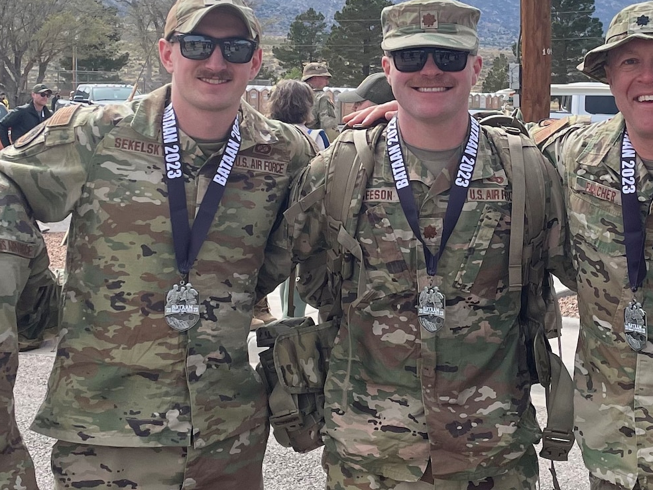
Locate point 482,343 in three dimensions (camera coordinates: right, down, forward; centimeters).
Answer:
(47, 30, 325)

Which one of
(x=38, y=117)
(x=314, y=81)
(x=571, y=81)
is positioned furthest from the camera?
(x=571, y=81)

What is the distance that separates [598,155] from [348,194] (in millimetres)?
774

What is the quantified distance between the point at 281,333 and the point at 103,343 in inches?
21.4

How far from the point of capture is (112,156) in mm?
3459

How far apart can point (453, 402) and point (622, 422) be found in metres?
0.50

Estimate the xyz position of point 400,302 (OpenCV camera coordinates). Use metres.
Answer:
(0.22, 0.17, 3.30)

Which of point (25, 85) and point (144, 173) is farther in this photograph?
point (25, 85)

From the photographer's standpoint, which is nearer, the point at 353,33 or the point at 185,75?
the point at 185,75

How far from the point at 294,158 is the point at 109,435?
1056 millimetres

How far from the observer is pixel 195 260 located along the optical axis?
3373 mm

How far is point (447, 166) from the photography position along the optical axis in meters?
3.33

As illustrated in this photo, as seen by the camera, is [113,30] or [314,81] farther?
[113,30]

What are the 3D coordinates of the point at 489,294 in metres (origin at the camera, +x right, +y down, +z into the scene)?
(0.49, 0.15, 3.26)

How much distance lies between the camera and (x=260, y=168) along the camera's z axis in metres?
3.51

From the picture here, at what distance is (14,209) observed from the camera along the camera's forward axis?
10.9 ft

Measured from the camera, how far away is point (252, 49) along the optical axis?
135 inches

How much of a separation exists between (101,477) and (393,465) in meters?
0.87

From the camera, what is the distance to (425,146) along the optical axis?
3352mm

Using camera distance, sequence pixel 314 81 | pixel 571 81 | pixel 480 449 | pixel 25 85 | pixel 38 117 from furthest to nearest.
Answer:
pixel 25 85
pixel 571 81
pixel 38 117
pixel 314 81
pixel 480 449

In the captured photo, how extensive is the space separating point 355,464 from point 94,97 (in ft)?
131

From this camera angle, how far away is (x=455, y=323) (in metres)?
3.24

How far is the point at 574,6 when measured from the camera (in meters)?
49.3
